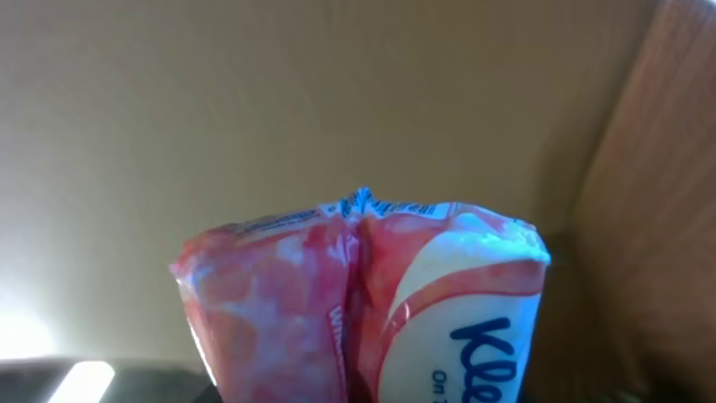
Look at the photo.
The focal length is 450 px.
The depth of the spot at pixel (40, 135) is 22.5cm.
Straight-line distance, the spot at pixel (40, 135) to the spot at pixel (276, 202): 17.5cm.
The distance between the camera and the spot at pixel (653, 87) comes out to 28.1cm.
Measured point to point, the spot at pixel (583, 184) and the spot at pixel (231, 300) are 54.5cm apart.
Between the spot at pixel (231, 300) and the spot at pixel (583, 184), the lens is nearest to the spot at pixel (231, 300).
